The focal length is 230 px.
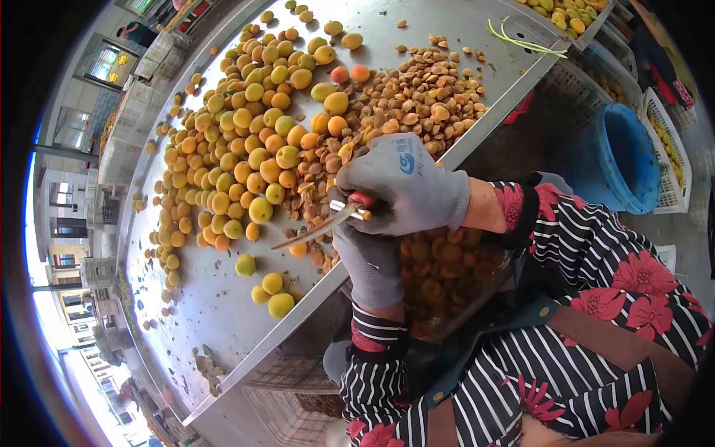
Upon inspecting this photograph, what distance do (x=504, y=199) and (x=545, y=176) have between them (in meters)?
0.131

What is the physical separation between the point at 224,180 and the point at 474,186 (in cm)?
48.5

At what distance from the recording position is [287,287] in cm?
41.2

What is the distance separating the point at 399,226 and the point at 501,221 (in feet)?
0.369

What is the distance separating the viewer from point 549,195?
20.4 cm

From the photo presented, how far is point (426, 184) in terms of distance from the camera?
0.194 meters

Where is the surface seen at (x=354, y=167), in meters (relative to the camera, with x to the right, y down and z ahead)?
(-0.019, -0.049, 0.182)

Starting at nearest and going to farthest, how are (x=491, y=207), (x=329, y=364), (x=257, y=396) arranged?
1. (x=491, y=207)
2. (x=329, y=364)
3. (x=257, y=396)

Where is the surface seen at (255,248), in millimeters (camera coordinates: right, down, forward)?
(-259, 42, 436)

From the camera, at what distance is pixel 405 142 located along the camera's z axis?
19.8 cm

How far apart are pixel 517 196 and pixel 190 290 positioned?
2.643 feet

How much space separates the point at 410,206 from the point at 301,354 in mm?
944

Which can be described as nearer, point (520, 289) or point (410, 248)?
point (520, 289)

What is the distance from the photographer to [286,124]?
384mm

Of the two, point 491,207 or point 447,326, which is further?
point 447,326

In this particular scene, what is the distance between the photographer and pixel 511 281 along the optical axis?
443mm

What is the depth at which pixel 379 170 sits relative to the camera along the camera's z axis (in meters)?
0.183

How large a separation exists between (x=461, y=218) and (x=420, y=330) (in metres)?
0.400

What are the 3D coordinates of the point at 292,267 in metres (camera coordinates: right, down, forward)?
(-0.161, 0.074, 0.410)

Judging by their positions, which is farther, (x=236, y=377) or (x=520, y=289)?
(x=236, y=377)

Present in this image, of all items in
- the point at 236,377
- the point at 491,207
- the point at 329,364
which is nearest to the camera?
the point at 491,207

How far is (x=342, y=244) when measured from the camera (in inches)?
9.02

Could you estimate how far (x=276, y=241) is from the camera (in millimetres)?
422
